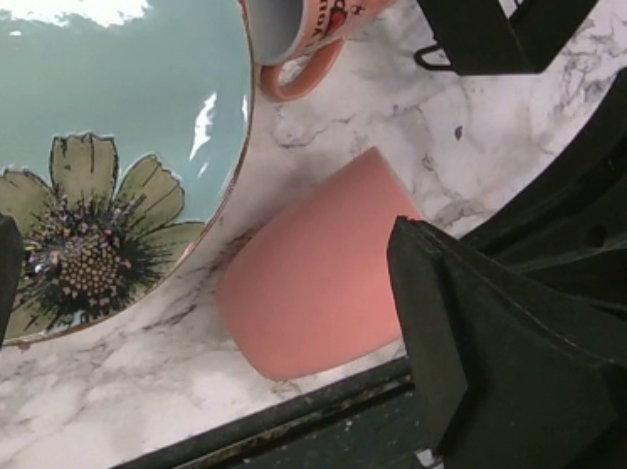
quick one: does the flower have to move left or right to line up with the gripper?
Right

To line up sideways with the pink mug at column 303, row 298, should the gripper move to the left or to the right?
Right

